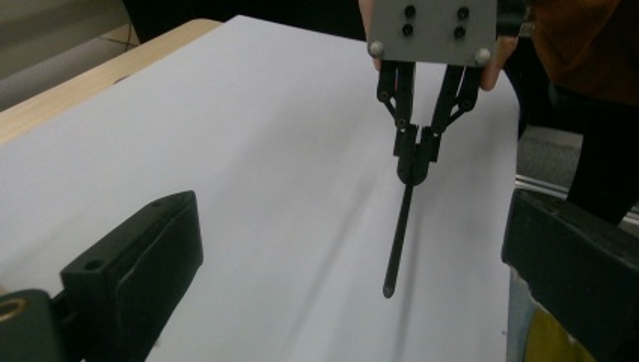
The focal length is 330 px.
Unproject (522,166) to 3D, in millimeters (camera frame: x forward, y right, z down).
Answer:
(1326, 824, -58)

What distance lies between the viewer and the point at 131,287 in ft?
0.20

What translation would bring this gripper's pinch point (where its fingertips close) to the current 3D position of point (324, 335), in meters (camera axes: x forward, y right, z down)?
(0.105, -0.007, 0.096)

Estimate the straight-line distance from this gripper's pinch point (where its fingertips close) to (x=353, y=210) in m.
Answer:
0.18

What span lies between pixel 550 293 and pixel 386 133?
313mm

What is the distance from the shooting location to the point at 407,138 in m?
0.23

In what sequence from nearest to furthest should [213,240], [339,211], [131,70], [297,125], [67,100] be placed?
1. [213,240]
2. [339,211]
3. [297,125]
4. [67,100]
5. [131,70]

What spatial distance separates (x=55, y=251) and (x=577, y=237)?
32.5 centimetres

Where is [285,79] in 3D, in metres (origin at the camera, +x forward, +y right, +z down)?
(0.453, -0.048, -0.141)

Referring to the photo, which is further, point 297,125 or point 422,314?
point 297,125

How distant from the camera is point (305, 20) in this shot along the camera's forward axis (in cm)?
111.5

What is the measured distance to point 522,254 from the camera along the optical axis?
0.278 feet

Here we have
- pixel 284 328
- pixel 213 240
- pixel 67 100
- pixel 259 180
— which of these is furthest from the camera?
pixel 67 100

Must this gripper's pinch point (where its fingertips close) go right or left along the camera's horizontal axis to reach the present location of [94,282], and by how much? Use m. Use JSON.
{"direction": "left", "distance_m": 0.048}

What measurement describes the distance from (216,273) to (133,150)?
7.14 inches

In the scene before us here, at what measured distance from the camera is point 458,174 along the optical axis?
33.2 centimetres

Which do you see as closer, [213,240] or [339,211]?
[213,240]

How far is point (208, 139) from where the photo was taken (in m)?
0.36

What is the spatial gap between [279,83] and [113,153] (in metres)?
0.22

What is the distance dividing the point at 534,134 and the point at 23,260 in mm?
1720

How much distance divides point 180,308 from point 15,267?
0.438ft

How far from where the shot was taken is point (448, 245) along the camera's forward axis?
27.2 cm

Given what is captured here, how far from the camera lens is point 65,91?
44.8 centimetres

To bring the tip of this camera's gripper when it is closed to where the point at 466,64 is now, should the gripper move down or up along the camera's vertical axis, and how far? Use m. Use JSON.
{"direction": "up", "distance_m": 0.058}

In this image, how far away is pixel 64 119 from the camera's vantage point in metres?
0.37

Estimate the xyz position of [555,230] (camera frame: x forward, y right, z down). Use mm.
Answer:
(75, 54, 11)
